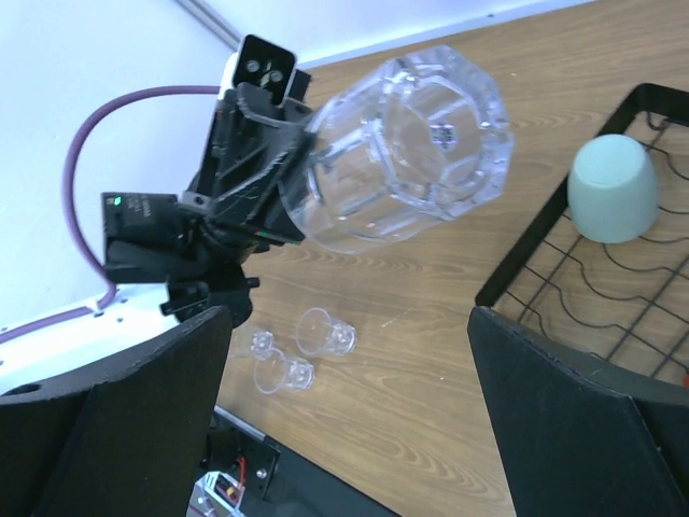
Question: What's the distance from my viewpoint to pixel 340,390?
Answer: Pixel 340,390 sits about 608 mm away.

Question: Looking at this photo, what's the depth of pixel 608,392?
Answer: Somewhere near 76 mm.

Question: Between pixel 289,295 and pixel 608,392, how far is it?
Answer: It's about 670 mm.

